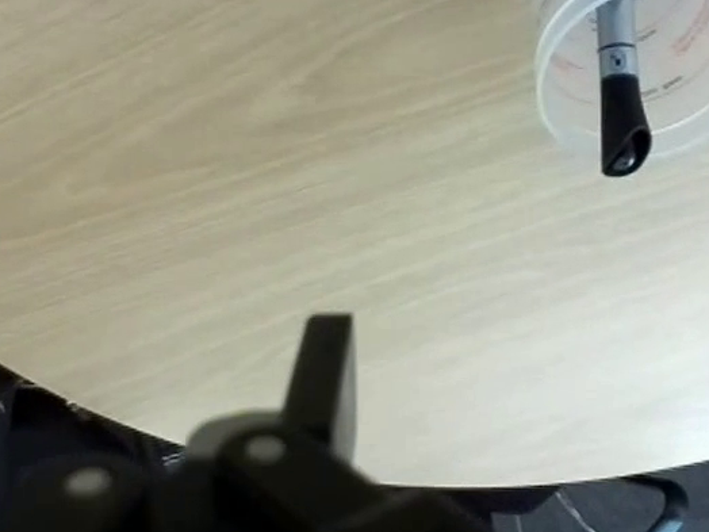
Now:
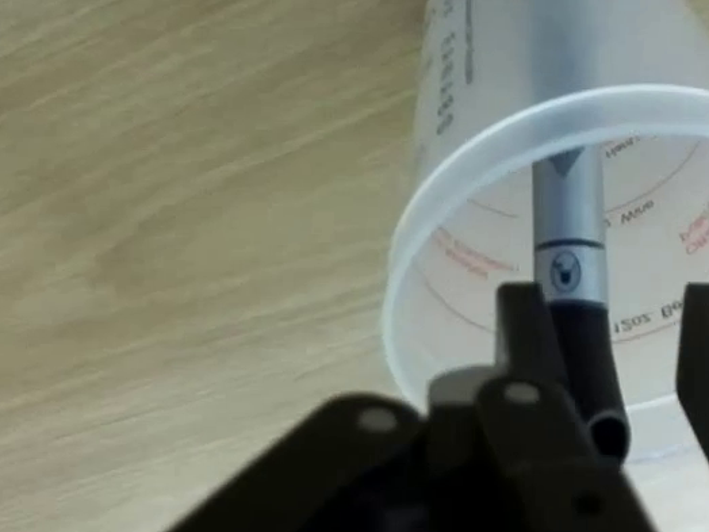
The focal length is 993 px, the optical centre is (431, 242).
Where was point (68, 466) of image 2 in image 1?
[260, 224]
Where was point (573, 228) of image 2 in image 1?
[620, 37]
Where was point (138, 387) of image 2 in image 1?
[317, 165]
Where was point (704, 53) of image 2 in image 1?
out of view
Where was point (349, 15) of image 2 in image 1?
out of view
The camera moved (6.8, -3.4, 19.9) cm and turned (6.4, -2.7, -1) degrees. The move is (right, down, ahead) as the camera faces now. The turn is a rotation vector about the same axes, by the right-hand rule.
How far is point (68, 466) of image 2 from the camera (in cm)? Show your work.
Same point in image 1: (260, 224)
Lens distortion: small
Without the rotation = (260, 224) rotated by (-6.4, 2.7, 1) degrees = (307, 332)
Parallax in x = 307 − 68 = 239 px
Pixels from centre = 307 − 431 = -124 px
Depth = (focal length × move right − pixels from centre × move ahead) ÷ parallax = (993 × 6.8 − (-124) × 19.9) ÷ 239 = (6752.4 − (-2467.6)) ÷ 239 = 9220 ÷ 239 = 38.6 cm
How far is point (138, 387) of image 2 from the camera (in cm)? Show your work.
Same point in image 1: (317, 165)
Lens distortion: small
Without the rotation = (317, 165) rotated by (-6.4, 2.7, 1) degrees = (365, 275)
Parallax in x = 365 − 138 = 227 px
Pixels from centre = 365 − 431 = -66 px
Depth = (focal length × move right − pixels from centre × move ahead) ÷ parallax = (993 × 6.8 − (-66) × 19.9) ÷ 227 = (6752.4 − (-1313.4)) ÷ 227 = 8065.8 ÷ 227 = 35.5 cm
